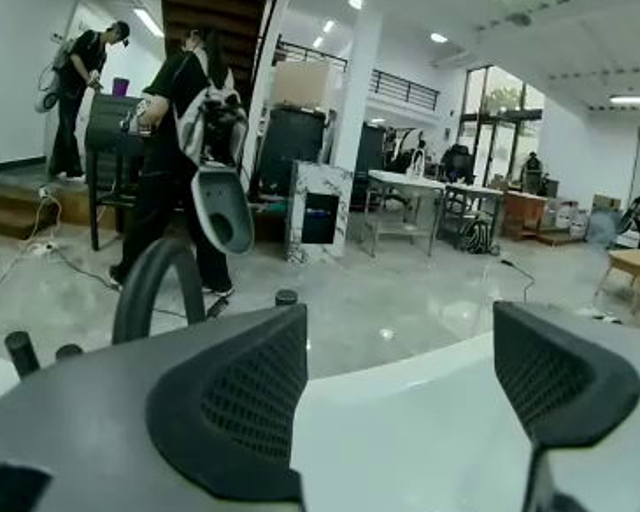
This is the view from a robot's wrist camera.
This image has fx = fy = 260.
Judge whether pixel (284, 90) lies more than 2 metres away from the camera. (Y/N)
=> Y.
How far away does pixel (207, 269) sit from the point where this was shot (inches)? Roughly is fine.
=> Close to 65 inches.
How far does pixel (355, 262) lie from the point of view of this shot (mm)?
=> That's 2392 millimetres.
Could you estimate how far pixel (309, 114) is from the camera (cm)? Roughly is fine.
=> 244 centimetres, roughly.
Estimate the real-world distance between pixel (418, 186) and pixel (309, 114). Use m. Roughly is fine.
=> The distance is about 1.32 metres.
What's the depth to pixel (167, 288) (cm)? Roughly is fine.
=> 169 centimetres, roughly.
